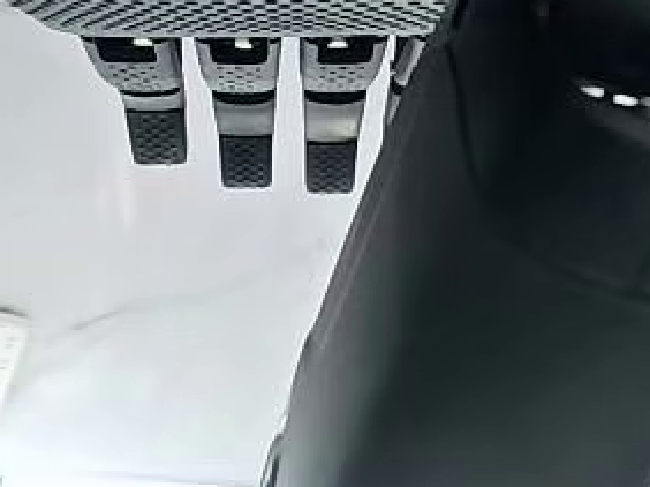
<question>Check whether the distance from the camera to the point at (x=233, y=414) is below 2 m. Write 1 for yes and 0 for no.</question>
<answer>1</answer>
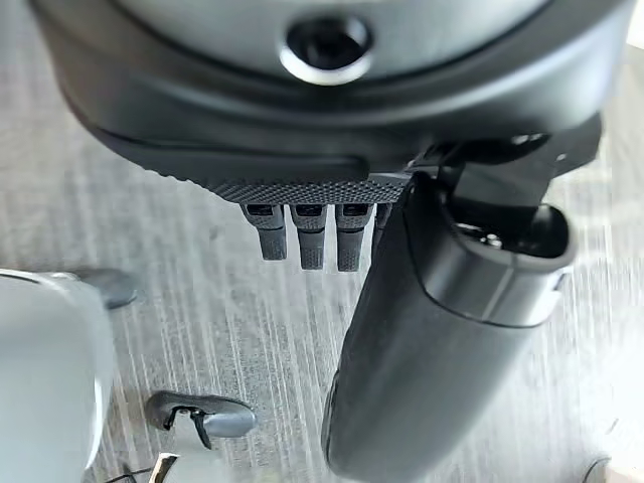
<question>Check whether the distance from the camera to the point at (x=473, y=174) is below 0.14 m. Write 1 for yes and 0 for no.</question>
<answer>1</answer>
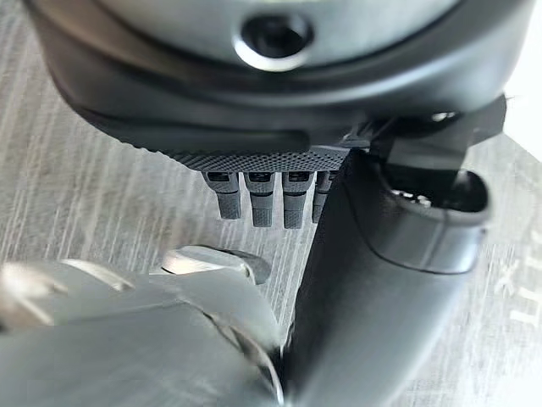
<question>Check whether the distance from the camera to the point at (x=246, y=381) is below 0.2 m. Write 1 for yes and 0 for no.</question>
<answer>1</answer>
